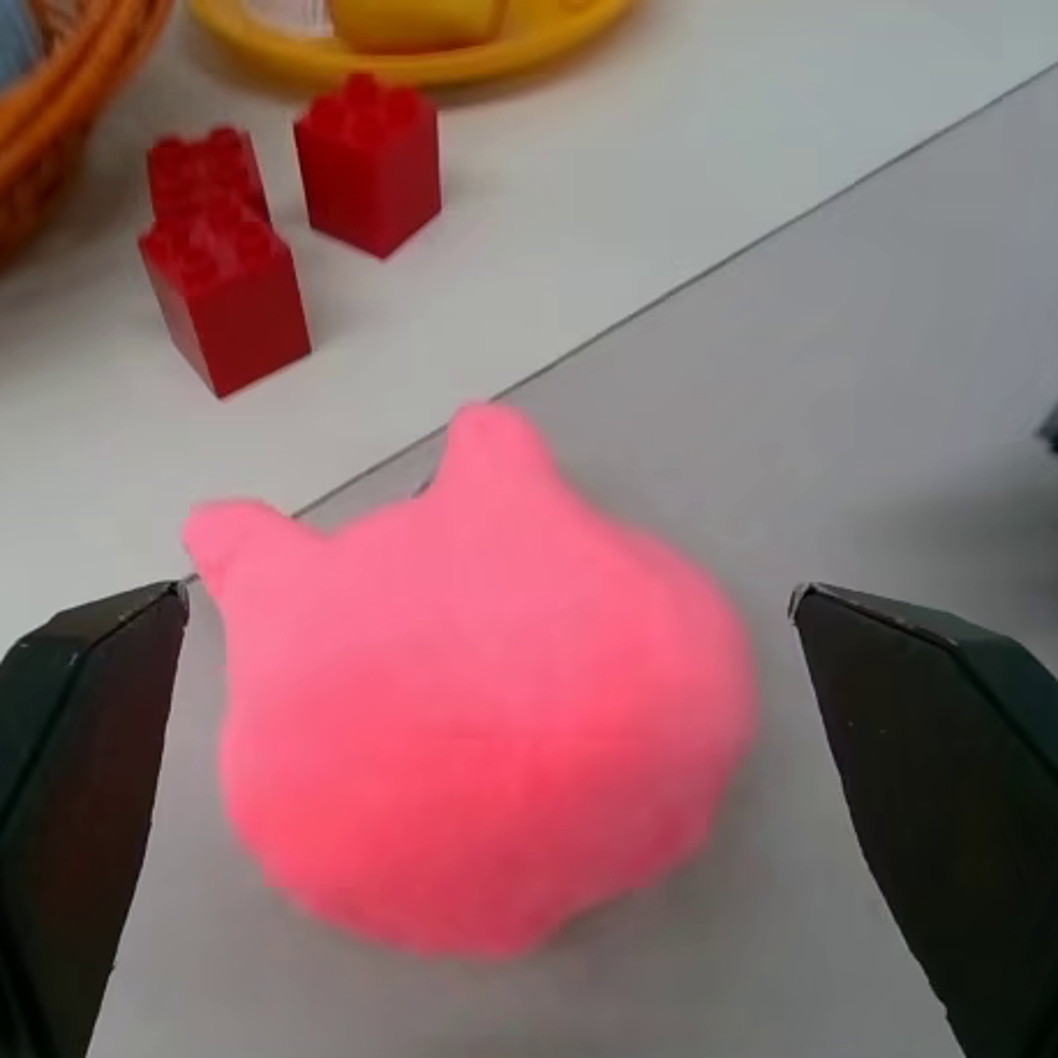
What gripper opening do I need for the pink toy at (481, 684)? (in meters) 0.092 meters
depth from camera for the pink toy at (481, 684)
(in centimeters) Somewhere near 14.1 centimeters.
